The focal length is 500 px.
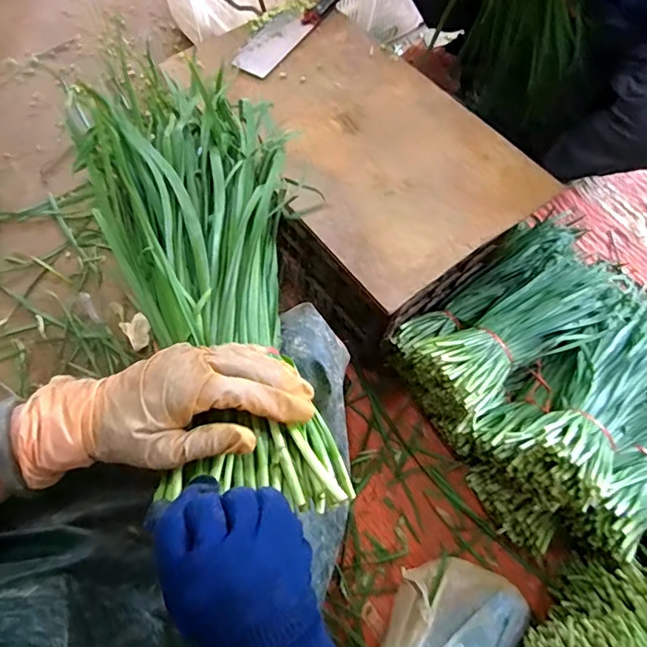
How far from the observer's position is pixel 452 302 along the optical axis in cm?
87.4

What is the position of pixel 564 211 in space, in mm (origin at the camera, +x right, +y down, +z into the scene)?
(482, -226, 1018)

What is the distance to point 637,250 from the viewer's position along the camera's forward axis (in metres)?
1.06

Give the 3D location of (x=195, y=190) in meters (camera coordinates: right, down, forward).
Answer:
(-0.114, -0.119, 0.435)

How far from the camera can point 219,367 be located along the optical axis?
1.046ft

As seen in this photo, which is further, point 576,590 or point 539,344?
point 539,344

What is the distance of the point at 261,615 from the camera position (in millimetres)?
257

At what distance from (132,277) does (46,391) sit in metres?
0.13

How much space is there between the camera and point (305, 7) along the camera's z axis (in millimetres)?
868

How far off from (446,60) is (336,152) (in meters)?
0.63

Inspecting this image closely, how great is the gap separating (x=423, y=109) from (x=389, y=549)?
683mm

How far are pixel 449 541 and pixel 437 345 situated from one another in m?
0.31

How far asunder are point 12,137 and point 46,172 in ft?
0.42

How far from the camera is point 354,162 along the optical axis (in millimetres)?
739

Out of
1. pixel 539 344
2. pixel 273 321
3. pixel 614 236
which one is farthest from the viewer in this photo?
pixel 614 236

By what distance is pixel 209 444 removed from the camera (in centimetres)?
30.8

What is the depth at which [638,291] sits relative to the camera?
958 millimetres

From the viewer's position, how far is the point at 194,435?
1.008ft

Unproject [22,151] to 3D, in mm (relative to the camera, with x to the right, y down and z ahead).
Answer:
(-664, -380, 1057)

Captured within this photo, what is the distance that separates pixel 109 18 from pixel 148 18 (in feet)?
0.41

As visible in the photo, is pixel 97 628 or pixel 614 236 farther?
pixel 614 236

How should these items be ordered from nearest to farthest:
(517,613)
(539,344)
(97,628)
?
(97,628)
(517,613)
(539,344)

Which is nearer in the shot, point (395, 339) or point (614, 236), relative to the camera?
point (395, 339)
